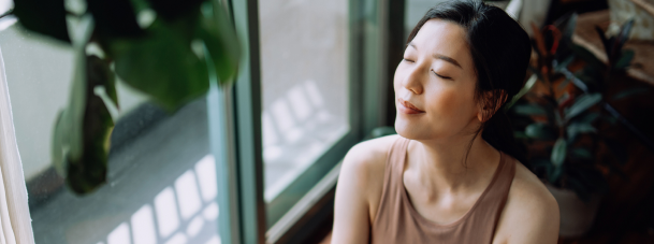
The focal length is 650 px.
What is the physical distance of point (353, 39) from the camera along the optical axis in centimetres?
242

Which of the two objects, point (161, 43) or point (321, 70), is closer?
point (161, 43)

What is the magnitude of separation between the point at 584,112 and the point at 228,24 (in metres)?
1.80

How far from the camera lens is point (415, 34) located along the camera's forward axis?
42.5 inches

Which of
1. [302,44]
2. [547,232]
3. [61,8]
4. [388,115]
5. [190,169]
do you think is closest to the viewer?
[61,8]

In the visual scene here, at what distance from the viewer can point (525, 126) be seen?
217 centimetres

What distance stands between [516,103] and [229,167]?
39.8 inches

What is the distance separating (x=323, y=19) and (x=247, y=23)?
0.65 m

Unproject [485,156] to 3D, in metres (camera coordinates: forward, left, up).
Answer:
(1.17, -0.28, -0.06)

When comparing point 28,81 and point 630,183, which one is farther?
point 630,183

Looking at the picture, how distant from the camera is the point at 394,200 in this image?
120cm

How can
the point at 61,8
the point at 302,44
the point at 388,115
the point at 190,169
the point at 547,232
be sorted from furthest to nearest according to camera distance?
the point at 388,115
the point at 302,44
the point at 190,169
the point at 547,232
the point at 61,8

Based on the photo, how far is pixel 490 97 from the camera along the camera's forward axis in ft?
3.37

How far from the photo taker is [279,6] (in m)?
1.94

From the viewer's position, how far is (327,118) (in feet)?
7.96

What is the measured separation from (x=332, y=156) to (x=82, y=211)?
1.16m

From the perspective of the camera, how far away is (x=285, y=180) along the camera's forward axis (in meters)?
2.14

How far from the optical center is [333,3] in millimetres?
2250

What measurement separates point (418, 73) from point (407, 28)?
1691 millimetres

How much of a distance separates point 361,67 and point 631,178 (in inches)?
44.7

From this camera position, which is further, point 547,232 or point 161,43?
point 547,232

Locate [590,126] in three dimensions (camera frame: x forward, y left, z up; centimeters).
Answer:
(199, -79, -1)

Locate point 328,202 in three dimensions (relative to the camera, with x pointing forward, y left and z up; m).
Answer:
(2.34, 0.00, -0.29)
